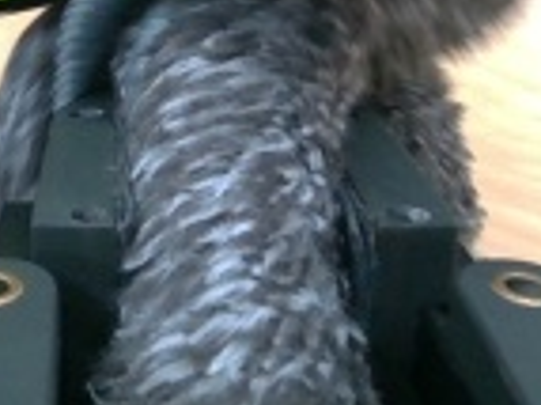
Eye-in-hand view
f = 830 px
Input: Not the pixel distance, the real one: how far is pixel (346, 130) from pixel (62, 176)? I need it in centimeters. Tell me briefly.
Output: Straight line: 3.0cm.
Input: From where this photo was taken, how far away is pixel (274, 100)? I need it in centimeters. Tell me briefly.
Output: I'd estimate 7.9cm.
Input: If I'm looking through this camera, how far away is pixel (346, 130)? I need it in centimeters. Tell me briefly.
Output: Depth: 8.8cm.
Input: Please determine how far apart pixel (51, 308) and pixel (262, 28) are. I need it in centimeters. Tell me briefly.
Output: 3.5cm or so.
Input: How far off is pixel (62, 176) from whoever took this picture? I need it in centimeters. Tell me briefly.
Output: I'd estimate 7.9cm.
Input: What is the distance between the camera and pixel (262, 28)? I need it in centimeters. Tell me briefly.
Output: It's roughly 8.2cm from the lens.
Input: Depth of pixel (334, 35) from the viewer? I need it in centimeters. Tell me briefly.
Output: 8.6cm from the camera.
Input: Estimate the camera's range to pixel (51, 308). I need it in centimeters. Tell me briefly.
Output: Maybe 6.6cm.
